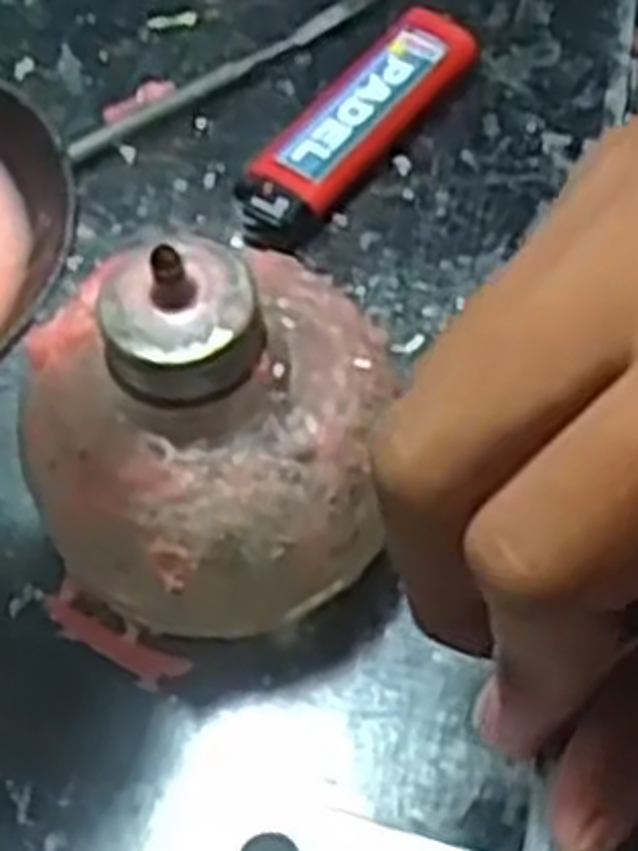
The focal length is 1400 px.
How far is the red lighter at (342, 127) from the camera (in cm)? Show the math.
Edge pixels: (453, 18), (244, 238)
Real size: about 7.6 cm
Apparent size = sqrt((453 - 244)^2 + (238 - 18)^2) = 303 px
Depth = focal length * real size / apparent size = 1400 * 7.6 / 303 = 35.1 cm
